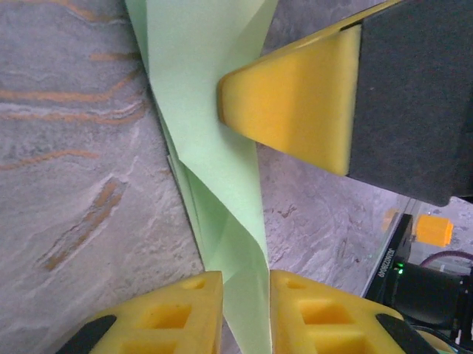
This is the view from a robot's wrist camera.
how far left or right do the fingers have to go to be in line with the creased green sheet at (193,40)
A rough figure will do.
left: 14 millimeters

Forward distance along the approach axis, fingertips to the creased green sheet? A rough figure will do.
18 millimeters

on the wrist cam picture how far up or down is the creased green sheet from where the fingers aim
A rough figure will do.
up: 71 millimeters

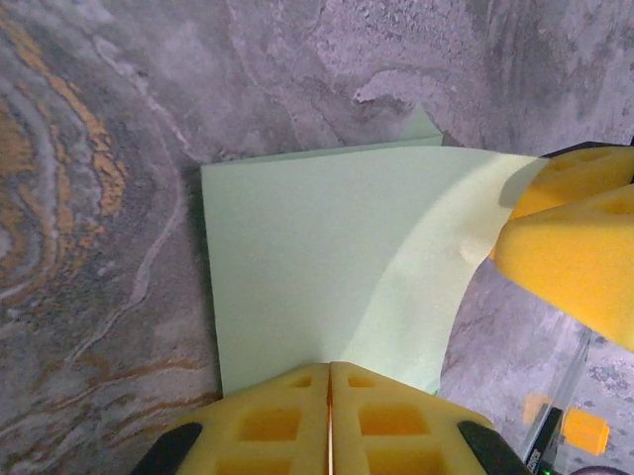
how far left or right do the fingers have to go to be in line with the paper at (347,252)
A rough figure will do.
right: 4 millimeters

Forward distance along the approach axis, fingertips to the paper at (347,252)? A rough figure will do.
11 millimeters

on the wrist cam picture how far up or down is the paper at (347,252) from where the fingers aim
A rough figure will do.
up: 30 millimeters

